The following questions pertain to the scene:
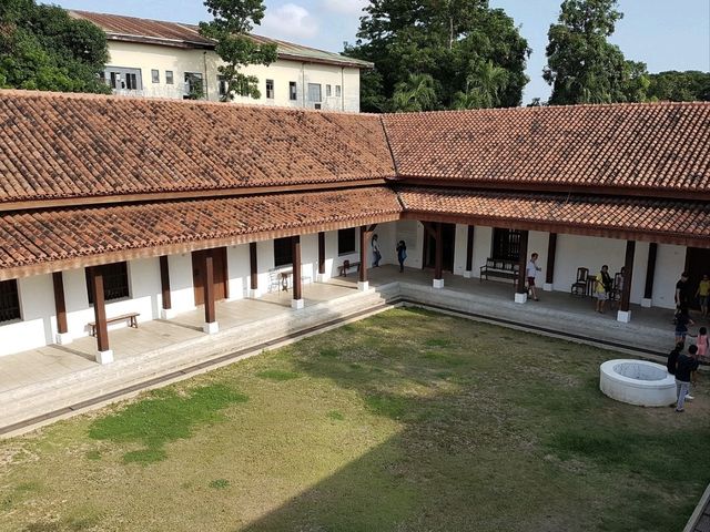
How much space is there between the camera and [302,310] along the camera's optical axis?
1638 cm

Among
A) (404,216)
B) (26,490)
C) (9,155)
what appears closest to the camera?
(26,490)

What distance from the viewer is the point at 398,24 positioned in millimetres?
54469

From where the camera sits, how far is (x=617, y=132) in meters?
17.3

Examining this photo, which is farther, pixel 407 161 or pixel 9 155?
pixel 407 161

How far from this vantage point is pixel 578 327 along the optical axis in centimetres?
1573

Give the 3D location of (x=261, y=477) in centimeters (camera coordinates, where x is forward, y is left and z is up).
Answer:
(895, 146, -329)

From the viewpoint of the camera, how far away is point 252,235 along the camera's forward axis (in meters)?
14.2

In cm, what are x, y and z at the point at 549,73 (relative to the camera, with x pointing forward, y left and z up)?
(4559, -1546, 1528)

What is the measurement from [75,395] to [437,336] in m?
8.92

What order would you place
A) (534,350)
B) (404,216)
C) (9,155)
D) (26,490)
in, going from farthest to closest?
(404,216) > (534,350) > (9,155) > (26,490)

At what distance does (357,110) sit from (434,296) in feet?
101

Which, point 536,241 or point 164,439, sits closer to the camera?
point 164,439

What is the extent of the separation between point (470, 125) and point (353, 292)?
773cm

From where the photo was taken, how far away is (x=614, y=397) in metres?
11.6

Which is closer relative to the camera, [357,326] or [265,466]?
[265,466]

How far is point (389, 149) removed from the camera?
21828 millimetres

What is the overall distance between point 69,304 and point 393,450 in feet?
28.7

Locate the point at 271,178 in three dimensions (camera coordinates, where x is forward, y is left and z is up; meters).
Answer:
(16.20, 2.36, 2.46)

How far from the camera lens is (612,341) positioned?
1506 centimetres

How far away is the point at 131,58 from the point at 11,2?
6.84 meters

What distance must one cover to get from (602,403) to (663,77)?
70.0 m

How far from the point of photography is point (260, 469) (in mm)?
9164
